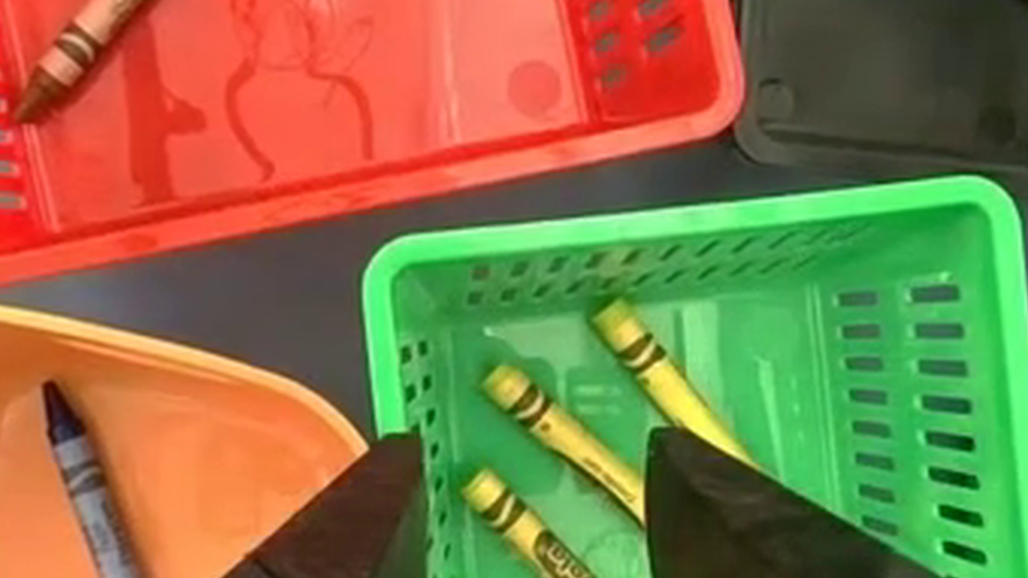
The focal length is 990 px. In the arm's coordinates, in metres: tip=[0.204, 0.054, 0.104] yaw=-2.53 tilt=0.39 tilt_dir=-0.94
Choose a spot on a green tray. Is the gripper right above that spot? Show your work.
Green tray: pixel (748, 391)
Spot straight below the gripper: (491, 421)
Error right in the image ≈ 0.058 m
Error up in the image ≈ 0.007 m
Image right, in the arm's axes = (cos(yaw), sin(yaw)) = (cos(-2.53), sin(-2.53)) = (-0.819, -0.574)
Image up, in the arm's axes = (-sin(yaw), cos(yaw)) = (0.574, -0.819)
Move = error right × image right + error up × image up = 0.058 × (-0.819, -0.574) + 0.007 × (0.574, -0.819) = (-0.043, -0.039) m
Goal = tip + move = (0.204, 0.054) + (-0.043, -0.039) = (0.161, 0.015) m
Distance to move = √((-0.043)² + (-0.039)²) = 0.058 m
Lined up (within 0.02 m)? 0.058 ≥ 0.02, so no
